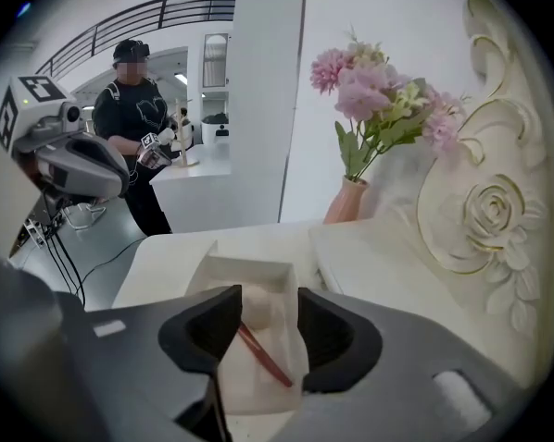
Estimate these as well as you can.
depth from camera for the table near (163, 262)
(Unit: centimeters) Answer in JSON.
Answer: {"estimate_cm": 19.4}
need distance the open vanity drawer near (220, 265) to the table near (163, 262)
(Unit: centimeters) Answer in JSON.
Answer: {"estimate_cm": 13.4}
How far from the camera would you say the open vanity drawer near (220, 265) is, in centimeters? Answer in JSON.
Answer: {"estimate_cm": 15.4}
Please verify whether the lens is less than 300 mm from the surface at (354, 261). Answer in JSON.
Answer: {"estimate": true}
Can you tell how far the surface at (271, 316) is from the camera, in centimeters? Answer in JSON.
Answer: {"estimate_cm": 15.1}
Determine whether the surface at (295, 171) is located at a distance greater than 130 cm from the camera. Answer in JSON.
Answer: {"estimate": false}
